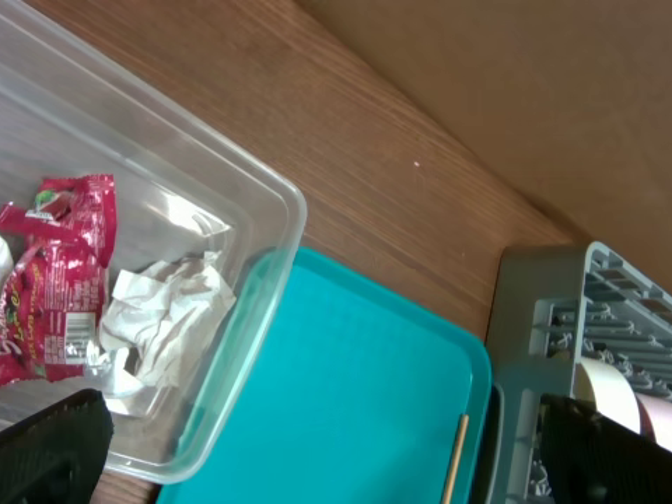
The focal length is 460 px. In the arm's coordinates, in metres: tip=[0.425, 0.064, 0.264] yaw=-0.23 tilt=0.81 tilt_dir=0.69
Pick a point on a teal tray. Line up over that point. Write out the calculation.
Teal tray: at (371, 373)
Where the gripper would land: (127, 351)
Error right in the image ≈ 0.219 m
Error up in the image ≈ -0.025 m
Image right, in the arm's axes = (cos(yaw), sin(yaw)) = (cos(-0.23), sin(-0.23)) = (0.974, -0.228)
Image up, in the arm's axes = (-sin(yaw), cos(yaw)) = (0.228, 0.974)
Move = error right × image right + error up × image up = 0.219 × (0.974, -0.228) + (-0.025) × (0.228, 0.974) = (0.208, -0.074) m
Target = tip + move = (0.425, 0.064) + (0.208, -0.074) = (0.633, -0.010) m
Distance to move = √(0.208² + (-0.074)²) = 0.221 m
Lined up already (within 0.02 m)? 0.221 ≥ 0.02, so no
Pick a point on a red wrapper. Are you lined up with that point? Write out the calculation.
Red wrapper: at (53, 298)
Where the gripper would land: (127, 351)
Error right in the image ≈ -0.046 m
Error up in the image ≈ 0.033 m
Image right, in the arm's axes = (cos(yaw), sin(yaw)) = (cos(-0.23), sin(-0.23)) = (0.974, -0.228)
Image up, in the arm's axes = (-sin(yaw), cos(yaw)) = (0.228, 0.974)
Move = error right × image right + error up × image up = -0.046 × (0.974, -0.228) + 0.033 × (0.228, 0.974) = (-0.037, 0.043) m
Target = tip + move = (0.425, 0.064) + (-0.037, 0.043) = (0.388, 0.107) m
Distance to move = √((-0.037)² + 0.043²) = 0.057 m
Lined up (within 0.02 m)? 0.057 ≥ 0.02, so no
